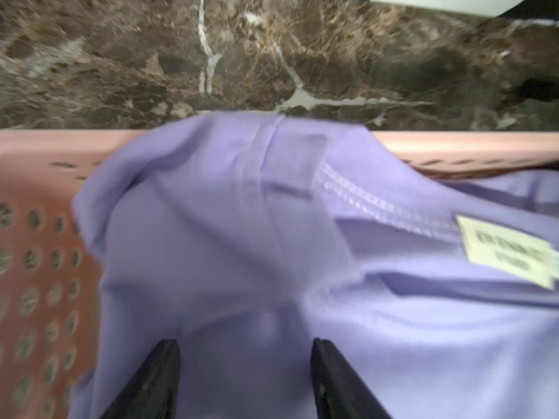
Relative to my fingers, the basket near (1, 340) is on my left.
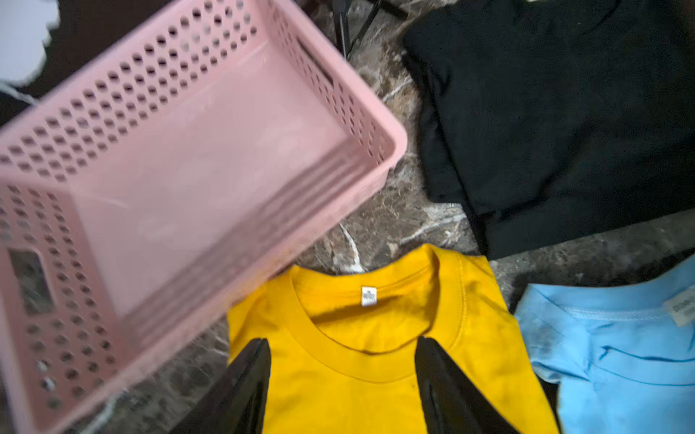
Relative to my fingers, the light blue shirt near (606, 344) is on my right.
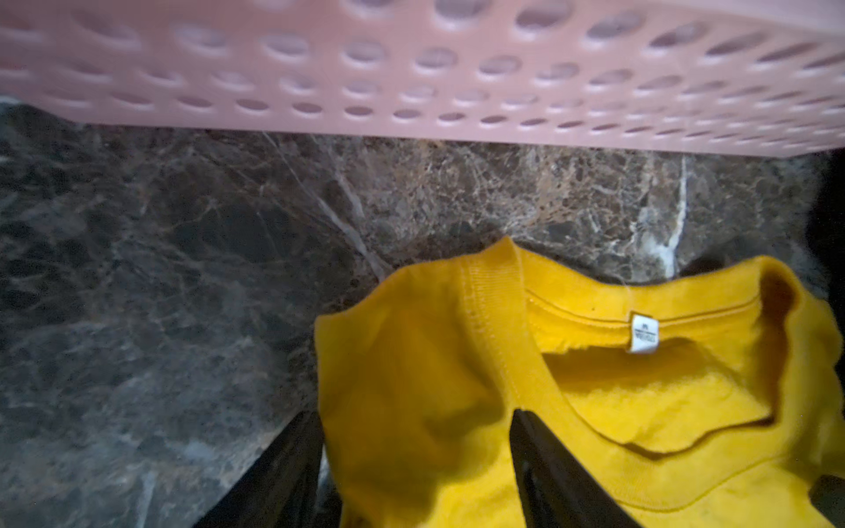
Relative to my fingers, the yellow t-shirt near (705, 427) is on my right.
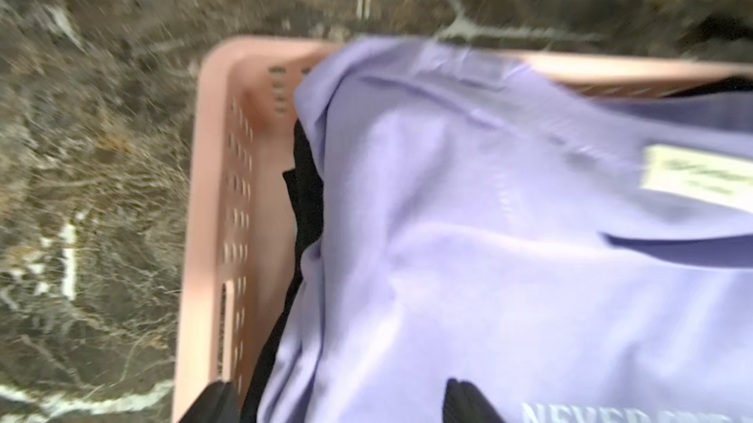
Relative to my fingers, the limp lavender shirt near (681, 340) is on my right.
